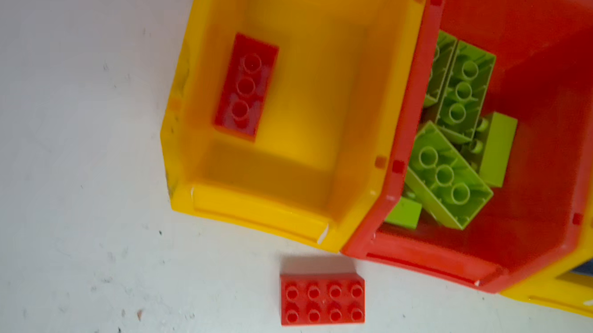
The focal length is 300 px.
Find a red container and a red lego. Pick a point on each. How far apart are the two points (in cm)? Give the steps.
Red container: at (549, 26), depth ≈ 19.3 cm
Red lego: at (323, 298), depth ≈ 22.4 cm
Gap across the image ≈ 22.4 cm
Depth gap = 22.4 − 19.3 = 3.1 cm
Total distance = √(gap across the image² + depth gap²) = √(22.4² + 3.1²) = 22.6 cm
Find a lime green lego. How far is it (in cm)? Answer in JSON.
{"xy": [451, 191], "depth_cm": 19.8}
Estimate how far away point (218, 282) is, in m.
0.24
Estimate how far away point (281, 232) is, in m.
0.21
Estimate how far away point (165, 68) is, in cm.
23.1
